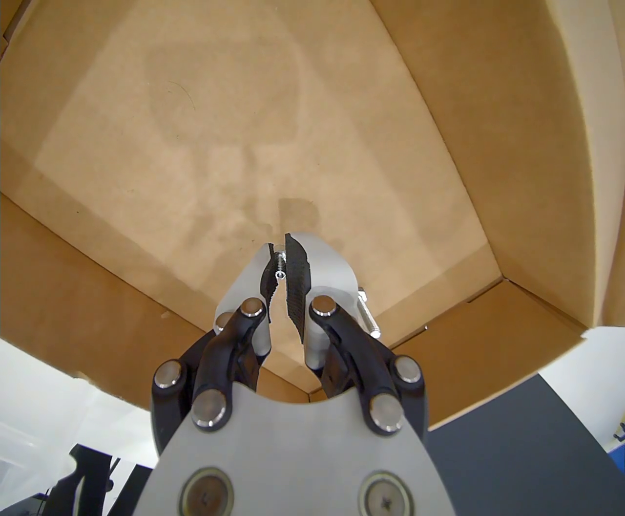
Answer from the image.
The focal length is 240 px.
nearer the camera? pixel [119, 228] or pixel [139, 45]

Pixel [139, 45] is in front.

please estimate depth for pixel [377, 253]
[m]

Roughly 0.160 metres from the viewpoint.

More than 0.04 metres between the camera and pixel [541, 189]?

yep

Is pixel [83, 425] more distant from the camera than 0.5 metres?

nope

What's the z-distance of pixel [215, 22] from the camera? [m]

Roughly 0.096 metres from the viewpoint.

